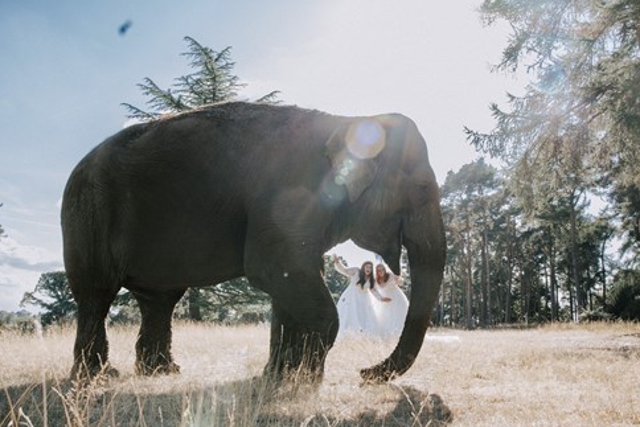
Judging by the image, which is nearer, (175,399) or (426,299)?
(175,399)

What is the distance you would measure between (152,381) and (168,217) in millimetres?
1566

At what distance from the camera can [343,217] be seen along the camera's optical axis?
17.4ft

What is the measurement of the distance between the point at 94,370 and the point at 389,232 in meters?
3.19

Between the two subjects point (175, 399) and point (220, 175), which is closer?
point (175, 399)

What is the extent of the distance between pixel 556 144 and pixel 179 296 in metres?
14.4

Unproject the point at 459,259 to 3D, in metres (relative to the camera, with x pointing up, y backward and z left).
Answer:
(-5.20, -57.15, -15.63)

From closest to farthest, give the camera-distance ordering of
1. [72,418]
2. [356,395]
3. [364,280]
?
[72,418] → [356,395] → [364,280]

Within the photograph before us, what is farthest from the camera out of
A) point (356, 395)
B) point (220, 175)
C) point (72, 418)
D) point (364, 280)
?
point (364, 280)

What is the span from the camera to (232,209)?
5.12 m

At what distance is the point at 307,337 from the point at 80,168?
3.00 meters

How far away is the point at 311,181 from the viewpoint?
16.2 feet

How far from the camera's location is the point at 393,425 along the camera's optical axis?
3.40 metres

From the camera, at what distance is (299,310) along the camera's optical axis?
453 centimetres

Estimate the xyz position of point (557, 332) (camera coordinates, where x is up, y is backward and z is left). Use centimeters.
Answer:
(-462, -1961, -921)

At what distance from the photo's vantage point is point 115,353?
7.86 m

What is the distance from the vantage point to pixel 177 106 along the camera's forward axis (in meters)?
20.8

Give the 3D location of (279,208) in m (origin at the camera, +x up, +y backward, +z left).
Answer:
(0.05, -4.74, 0.37)

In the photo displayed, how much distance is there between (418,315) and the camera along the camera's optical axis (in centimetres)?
487

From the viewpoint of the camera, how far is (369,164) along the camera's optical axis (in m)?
5.02

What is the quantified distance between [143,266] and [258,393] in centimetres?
200

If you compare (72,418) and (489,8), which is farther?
(489,8)

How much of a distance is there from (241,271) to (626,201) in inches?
1425
